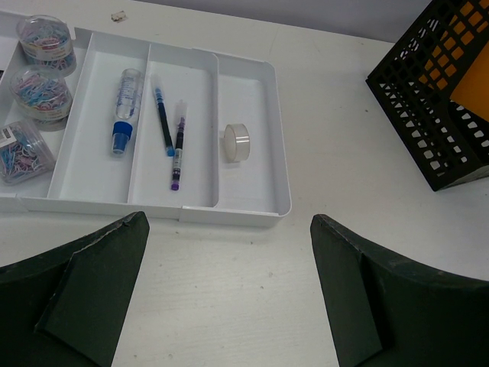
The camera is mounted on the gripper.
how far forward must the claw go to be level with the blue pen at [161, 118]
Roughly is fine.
Approx. 25 cm.

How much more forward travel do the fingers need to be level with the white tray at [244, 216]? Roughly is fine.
12 cm or so.

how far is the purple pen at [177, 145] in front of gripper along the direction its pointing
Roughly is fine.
Still 22 cm.

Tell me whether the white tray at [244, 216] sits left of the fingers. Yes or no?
No.

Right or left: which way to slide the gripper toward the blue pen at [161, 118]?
The blue pen at [161, 118]? left.

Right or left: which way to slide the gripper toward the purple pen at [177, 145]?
Going by the photo, left.

